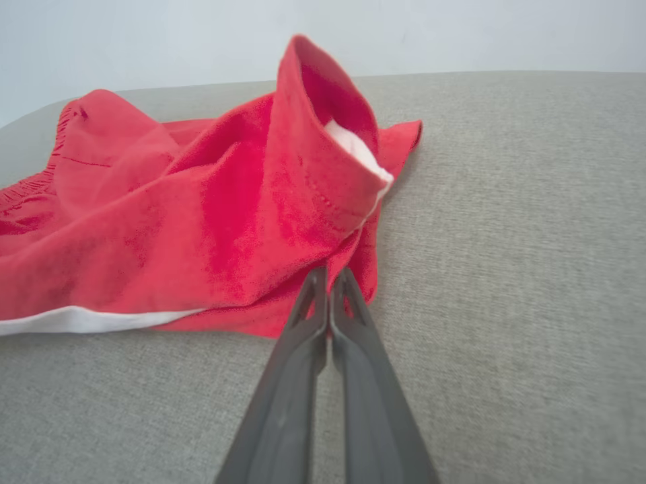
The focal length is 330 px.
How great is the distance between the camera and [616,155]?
17.6 cm

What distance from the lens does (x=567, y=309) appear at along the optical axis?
0.121 metres

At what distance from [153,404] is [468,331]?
0.131 metres

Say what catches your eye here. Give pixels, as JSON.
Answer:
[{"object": "garment", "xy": [179, 202]}]

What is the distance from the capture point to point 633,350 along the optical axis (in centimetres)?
10.6

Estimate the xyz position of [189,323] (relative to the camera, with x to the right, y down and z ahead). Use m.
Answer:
(-0.059, 0.036, 0.146)

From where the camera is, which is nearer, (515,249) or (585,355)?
(585,355)

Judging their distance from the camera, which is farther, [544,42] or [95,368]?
[544,42]

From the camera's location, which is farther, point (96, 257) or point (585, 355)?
point (96, 257)

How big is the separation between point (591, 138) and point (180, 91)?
41.5 cm

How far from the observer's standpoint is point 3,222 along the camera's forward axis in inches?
8.22

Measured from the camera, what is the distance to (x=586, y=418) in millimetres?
96

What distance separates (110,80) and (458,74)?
0.665 meters

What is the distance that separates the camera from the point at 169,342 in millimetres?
152

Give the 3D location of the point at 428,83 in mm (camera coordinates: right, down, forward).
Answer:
(96, -144, 304)

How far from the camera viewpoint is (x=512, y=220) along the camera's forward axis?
0.156 meters

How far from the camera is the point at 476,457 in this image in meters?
0.096

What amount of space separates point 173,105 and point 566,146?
363 mm
